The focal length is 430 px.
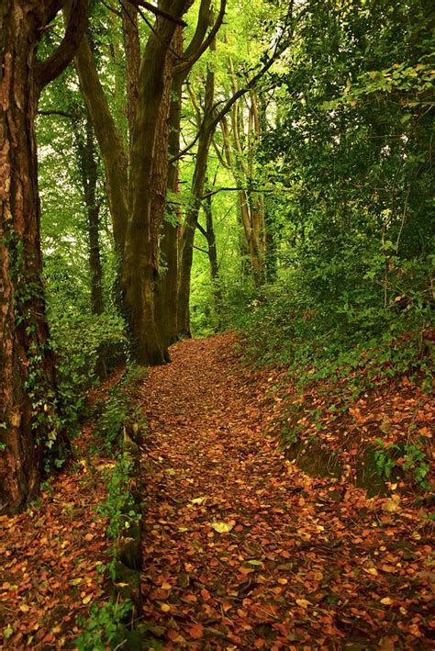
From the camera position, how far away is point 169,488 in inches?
182

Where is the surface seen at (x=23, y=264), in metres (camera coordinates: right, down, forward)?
(-1.95, -0.61, 4.30)

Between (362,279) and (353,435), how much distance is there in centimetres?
263

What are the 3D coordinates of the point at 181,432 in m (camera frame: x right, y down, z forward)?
(-0.57, 1.67, 6.66)

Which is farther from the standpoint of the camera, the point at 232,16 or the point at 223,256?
the point at 223,256

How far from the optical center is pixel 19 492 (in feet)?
13.5

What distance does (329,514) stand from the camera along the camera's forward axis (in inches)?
167

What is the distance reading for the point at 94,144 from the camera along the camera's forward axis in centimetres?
1234

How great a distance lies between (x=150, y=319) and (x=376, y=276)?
585 cm

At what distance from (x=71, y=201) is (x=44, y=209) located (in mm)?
779

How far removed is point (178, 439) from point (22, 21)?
5292 millimetres

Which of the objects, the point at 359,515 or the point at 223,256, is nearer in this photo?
the point at 359,515

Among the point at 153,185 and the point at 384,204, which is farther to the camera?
the point at 153,185

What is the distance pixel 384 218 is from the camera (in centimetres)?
599

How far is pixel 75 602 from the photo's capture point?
112 inches

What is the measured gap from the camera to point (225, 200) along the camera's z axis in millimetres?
27250

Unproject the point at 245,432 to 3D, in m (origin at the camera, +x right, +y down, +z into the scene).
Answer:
(0.44, 1.66, 6.68)

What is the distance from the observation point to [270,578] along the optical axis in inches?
132

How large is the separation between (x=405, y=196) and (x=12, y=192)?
4607mm

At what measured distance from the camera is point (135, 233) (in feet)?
32.4

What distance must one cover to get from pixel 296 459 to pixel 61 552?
298 cm

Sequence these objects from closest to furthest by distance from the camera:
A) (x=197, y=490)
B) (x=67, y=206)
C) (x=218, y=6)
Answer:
(x=197, y=490)
(x=67, y=206)
(x=218, y=6)

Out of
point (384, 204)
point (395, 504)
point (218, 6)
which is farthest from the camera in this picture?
point (218, 6)
